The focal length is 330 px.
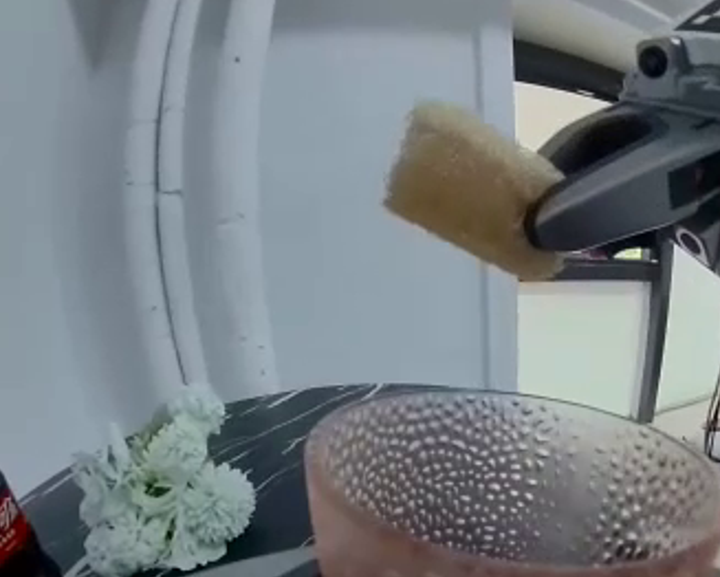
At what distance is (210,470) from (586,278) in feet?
4.643

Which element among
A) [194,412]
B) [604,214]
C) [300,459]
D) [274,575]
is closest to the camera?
[274,575]

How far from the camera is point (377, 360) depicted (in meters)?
0.872

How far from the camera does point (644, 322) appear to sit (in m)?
1.208

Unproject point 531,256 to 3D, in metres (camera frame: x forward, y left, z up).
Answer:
(0.133, -0.072, 0.017)

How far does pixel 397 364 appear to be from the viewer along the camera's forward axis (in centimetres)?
87.7

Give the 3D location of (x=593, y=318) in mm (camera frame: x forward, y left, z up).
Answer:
(1199, -986, -85)

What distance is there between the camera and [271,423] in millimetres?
460

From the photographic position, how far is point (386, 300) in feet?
2.847

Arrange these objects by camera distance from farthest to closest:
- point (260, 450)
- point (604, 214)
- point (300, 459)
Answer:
point (260, 450), point (300, 459), point (604, 214)

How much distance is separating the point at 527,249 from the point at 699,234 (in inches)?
4.22

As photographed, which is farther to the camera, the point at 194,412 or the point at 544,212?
the point at 194,412

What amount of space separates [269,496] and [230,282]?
1.427 ft

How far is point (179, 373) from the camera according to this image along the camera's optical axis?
660 millimetres

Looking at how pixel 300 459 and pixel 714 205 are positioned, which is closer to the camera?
pixel 714 205

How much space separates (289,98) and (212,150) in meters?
0.294

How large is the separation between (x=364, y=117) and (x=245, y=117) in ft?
1.010

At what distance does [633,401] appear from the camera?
4.029ft

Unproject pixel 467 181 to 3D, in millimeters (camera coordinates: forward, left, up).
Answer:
(121, -37, 41)

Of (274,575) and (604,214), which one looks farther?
(604,214)

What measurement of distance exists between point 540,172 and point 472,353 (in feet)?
2.736

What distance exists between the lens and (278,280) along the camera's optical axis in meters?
0.841

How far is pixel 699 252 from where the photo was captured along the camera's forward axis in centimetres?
12.8
